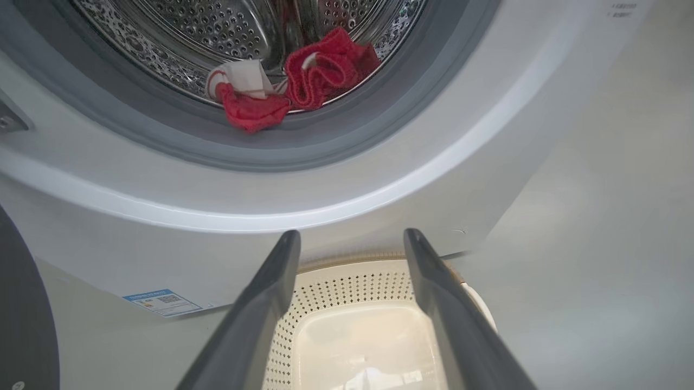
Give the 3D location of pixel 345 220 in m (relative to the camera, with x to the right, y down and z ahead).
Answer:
(-0.003, 0.017, 0.333)

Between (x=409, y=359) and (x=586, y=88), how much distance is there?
0.40 m

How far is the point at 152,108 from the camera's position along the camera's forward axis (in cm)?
20.9

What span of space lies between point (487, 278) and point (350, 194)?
41.2 centimetres

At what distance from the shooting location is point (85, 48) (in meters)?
0.17

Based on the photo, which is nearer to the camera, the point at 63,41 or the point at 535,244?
the point at 63,41

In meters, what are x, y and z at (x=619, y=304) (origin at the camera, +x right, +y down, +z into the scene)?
(0.602, 0.217, 0.552)

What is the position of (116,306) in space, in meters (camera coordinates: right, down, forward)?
(-0.395, 0.170, 0.433)

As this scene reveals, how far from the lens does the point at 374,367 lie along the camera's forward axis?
41.9 cm

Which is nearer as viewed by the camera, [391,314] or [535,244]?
[391,314]

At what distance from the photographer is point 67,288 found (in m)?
0.44

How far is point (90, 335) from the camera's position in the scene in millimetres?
403

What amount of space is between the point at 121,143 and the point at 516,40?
33.0 cm

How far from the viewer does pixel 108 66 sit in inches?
7.36

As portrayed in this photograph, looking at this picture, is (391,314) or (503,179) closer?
(503,179)

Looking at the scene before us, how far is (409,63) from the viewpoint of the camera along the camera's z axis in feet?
0.81

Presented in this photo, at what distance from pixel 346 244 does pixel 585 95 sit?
307 millimetres

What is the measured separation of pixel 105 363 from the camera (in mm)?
385

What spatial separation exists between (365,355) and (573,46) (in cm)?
46.3

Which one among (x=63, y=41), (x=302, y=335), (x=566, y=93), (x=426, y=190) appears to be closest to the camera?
(x=63, y=41)

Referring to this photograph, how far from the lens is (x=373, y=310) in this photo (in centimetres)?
46.9

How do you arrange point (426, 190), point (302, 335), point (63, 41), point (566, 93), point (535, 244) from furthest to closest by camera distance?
point (535, 244) > point (302, 335) > point (426, 190) > point (566, 93) > point (63, 41)

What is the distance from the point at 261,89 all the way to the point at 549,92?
27.7 centimetres
